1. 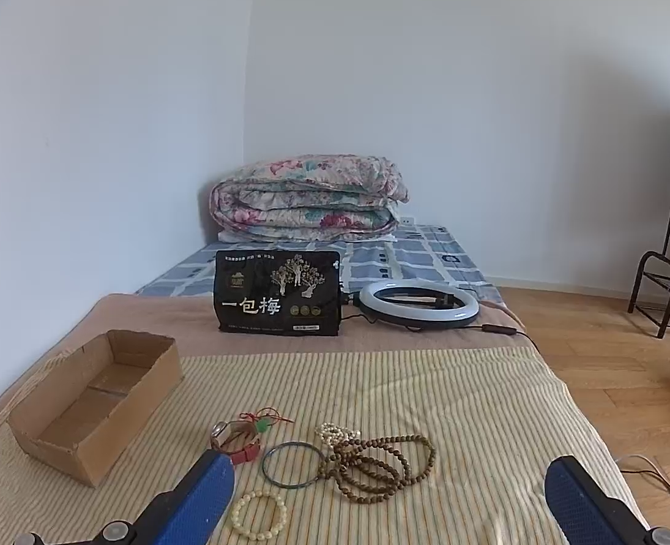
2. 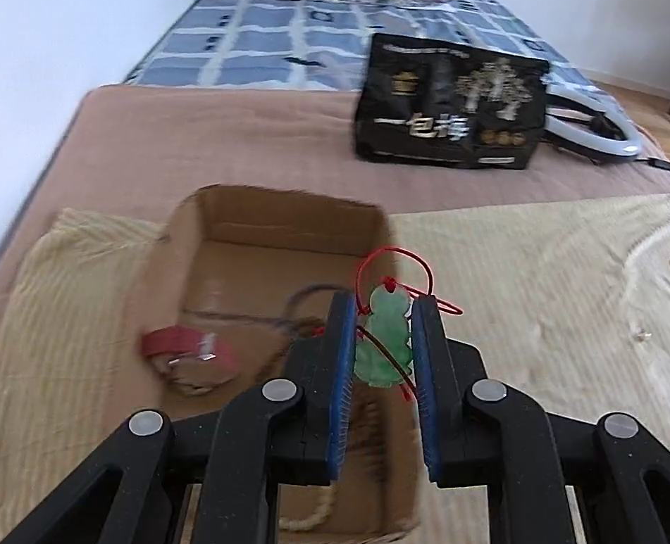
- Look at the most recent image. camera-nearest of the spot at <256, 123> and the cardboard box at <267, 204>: the cardboard box at <267, 204>
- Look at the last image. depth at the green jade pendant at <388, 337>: 0.4 feet
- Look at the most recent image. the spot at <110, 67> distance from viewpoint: 1.9 feet
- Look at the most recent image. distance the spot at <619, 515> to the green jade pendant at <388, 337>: 0.3 feet
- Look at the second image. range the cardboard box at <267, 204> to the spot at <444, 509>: 0.9 feet
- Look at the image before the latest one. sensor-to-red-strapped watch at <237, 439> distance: 1.4 feet
